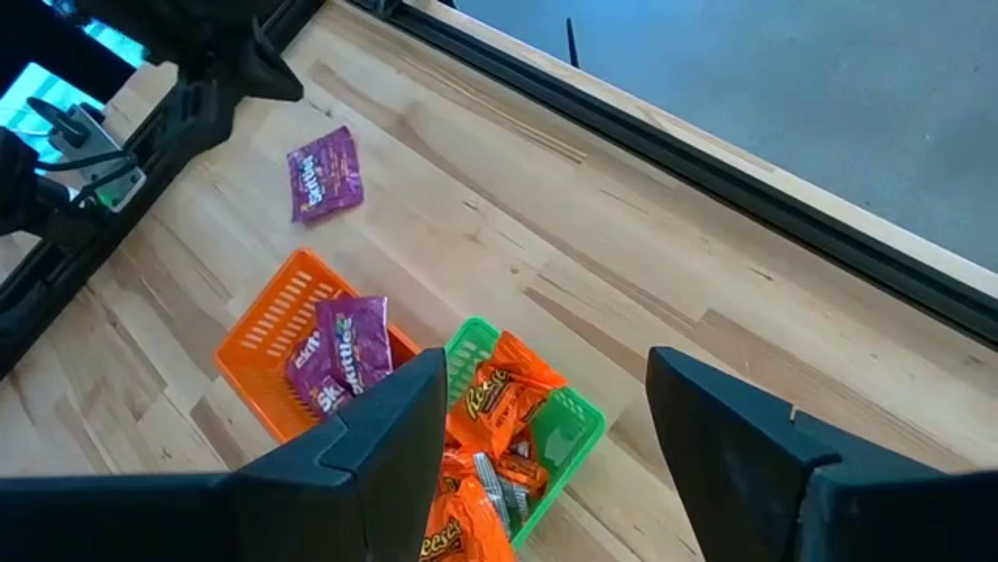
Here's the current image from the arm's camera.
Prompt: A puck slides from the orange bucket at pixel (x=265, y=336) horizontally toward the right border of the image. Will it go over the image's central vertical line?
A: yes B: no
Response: A

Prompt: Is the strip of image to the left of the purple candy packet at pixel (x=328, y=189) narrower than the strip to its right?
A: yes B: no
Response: A

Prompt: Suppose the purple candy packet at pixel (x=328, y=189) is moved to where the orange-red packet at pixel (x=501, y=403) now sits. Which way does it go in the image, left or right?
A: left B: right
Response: B

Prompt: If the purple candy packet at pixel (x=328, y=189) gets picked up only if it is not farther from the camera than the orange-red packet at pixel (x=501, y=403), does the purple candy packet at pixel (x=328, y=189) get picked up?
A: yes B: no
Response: B

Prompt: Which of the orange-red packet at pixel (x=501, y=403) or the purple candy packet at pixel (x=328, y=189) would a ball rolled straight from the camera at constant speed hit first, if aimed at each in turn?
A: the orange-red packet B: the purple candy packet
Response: A

